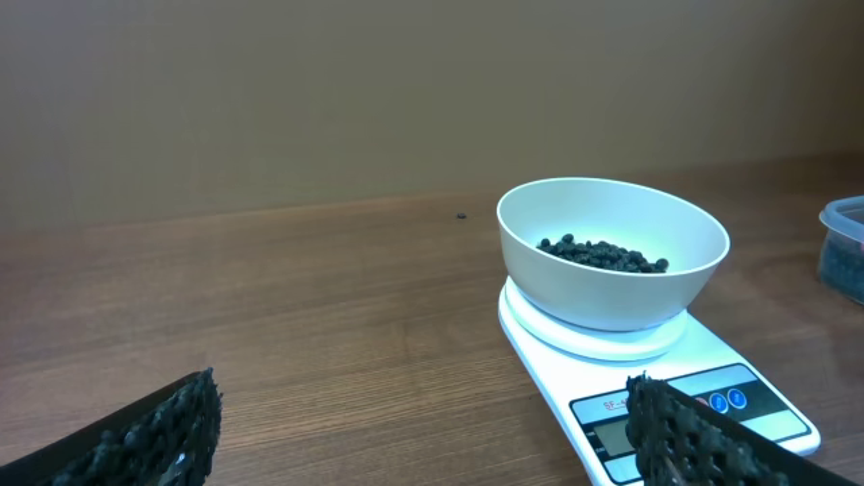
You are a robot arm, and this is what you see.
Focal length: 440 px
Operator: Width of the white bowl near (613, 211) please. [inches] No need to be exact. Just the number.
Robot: 5
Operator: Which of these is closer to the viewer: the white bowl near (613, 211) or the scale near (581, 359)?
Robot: scale
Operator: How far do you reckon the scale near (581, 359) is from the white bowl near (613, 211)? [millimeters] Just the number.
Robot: 156
